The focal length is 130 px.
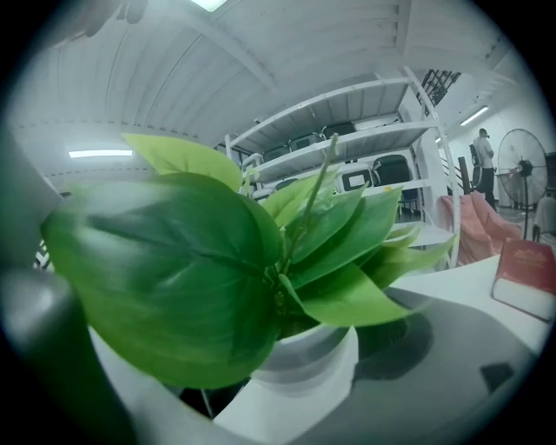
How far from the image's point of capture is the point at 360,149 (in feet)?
3.32

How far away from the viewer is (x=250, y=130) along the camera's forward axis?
3.844ft

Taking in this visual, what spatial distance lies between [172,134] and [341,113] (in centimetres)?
279.8

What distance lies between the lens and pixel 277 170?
1.37 m

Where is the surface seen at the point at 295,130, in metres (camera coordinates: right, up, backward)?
(0.213, 1.008, -1.292)

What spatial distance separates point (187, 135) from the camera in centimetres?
205.0

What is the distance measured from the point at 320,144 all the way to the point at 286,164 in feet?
1.31

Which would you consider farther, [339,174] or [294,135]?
[294,135]

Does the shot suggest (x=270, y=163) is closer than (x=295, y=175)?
Yes

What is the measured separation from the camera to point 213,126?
205.0cm

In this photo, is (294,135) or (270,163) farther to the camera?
(294,135)

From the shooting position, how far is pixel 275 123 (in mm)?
1118

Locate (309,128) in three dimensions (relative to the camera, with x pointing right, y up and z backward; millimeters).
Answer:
(369, 1038, -1268)

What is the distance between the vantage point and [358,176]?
0.91 meters

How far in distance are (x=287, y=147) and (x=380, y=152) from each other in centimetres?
100.1

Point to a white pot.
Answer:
(307, 354)

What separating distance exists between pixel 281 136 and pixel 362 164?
37.32 inches

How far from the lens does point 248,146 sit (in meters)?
1.46
